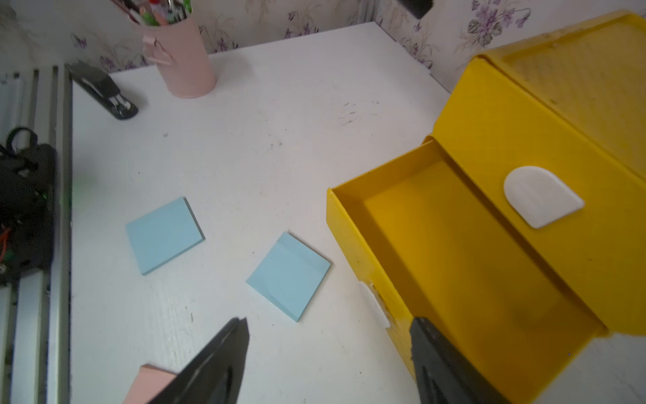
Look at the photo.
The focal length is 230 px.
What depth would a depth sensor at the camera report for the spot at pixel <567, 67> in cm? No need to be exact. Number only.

15

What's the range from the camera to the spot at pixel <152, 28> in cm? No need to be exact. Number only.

34

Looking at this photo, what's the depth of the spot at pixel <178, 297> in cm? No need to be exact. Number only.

27

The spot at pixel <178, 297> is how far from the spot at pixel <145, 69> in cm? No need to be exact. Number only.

46

